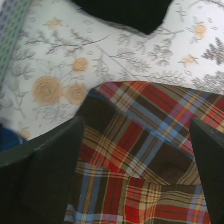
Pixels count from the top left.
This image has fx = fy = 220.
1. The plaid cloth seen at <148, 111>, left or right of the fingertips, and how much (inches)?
Right: 0.5 inches.
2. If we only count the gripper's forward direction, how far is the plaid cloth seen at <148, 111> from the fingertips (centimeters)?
Approximately 6.8 centimeters.
